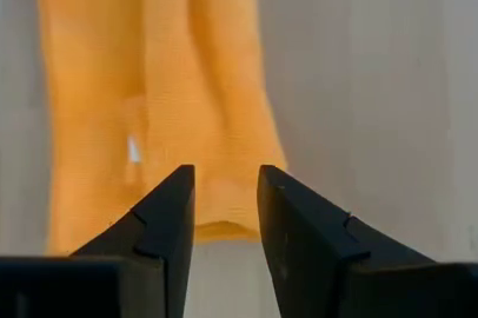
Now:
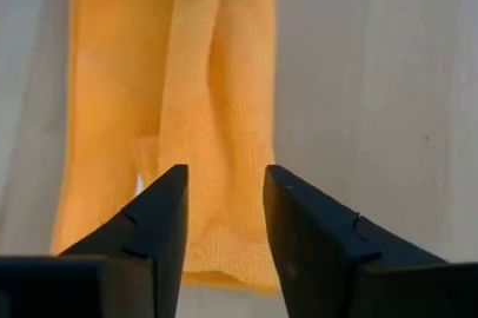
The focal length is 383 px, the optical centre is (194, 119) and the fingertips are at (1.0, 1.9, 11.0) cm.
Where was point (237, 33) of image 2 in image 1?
out of view
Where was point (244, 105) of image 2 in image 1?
[230, 54]
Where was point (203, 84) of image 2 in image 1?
[184, 30]
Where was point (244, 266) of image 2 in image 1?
[247, 212]
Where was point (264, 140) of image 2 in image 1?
[256, 89]
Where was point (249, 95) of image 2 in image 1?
[234, 43]
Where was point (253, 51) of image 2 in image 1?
out of view
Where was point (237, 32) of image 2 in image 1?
out of view
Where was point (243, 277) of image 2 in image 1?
[247, 223]
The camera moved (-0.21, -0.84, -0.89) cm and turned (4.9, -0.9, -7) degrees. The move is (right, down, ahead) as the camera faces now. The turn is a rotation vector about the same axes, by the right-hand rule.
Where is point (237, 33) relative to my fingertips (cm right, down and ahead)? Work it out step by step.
Same point in image 1: out of view, so can't triangulate
Depth by eye ≈ 20.5 cm
Right of the camera = (x - centre x) · depth / focal length = (237 - 194) · 20.5 / 383 = 2.3 cm
Down from the camera = (y - centre y) · depth / focal length = (33 - 119) · 20.5 / 383 = -4.6 cm
Offset = (right, down, depth) - fingertips = (2.3, -4.6, 20.5) - (1.0, 1.9, 11.0) = (1.3, -6.5, 9.5) cm
Between the fingers? no
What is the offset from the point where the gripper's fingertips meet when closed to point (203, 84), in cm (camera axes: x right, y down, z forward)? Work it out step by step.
Same point in image 1: (184, 30)
Lens distortion: small
Without the rotation = (184, 30) rotated by (-4.9, 0.9, 7) degrees = (199, 64)
Disparity in y = 64 - 84 = -20 px
Pixels from centre = 64 - 119 = -55 px
Depth = (focal length · move down - pixels from centre · move ahead) / disparity = (383 · (-0.84) - (-55) · (-0.89)) / (-20) = (-321.72 - 48.95) / (-20) = -370.67 / (-20) = 18.5 cm
Right of the camera = (x - centre x) · depth / focal length = (203 - 194) · 18.5 / 383 = 0.4 cm
Down from the camera = (y - centre y) · depth / focal length = (84 - 119) · 18.5 / 383 = -1.7 cm
Offset = (right, down, depth) - fingertips = (0.4, -1.7, 18.5) - (1.0, 1.9, 11.0) = (-0.6, -3.6, 7.5) cm
Between the fingers? no
